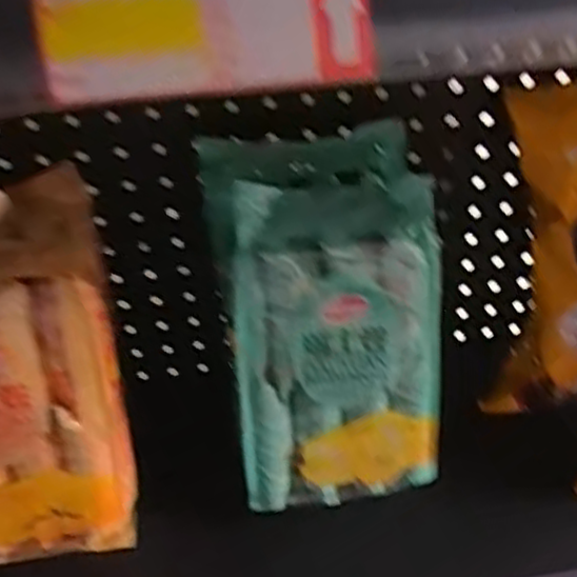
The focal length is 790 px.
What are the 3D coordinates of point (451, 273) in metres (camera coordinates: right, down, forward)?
(0.133, -0.012, 0.649)

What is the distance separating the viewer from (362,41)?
24.6 cm

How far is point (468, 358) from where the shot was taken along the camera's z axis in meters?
0.69

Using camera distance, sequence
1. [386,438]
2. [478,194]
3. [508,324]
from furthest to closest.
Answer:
[508,324], [478,194], [386,438]

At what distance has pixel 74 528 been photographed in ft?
1.73

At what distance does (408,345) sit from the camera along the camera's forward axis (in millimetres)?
512

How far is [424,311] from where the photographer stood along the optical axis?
506mm

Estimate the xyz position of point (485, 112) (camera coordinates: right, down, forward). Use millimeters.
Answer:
(137, -119, 564)

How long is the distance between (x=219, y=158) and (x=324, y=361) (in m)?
0.15

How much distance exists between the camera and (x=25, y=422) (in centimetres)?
49.1

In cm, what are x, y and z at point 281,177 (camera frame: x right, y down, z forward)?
(-0.3, -7.0, 53.6)

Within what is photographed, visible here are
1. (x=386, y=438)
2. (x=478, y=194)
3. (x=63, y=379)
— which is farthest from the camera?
(x=478, y=194)

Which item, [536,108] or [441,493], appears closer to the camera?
[536,108]

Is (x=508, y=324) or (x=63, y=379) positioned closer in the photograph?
(x=63, y=379)

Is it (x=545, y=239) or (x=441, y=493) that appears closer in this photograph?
(x=545, y=239)

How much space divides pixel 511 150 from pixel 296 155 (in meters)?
0.16

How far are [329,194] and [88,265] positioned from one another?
0.500 ft

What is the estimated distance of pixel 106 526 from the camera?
0.53 metres

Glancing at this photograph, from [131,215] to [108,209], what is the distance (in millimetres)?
15

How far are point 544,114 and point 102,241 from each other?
0.32 m

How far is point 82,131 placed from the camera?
1.748 feet

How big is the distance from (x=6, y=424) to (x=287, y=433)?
0.569 ft

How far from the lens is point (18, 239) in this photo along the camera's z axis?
48.4cm
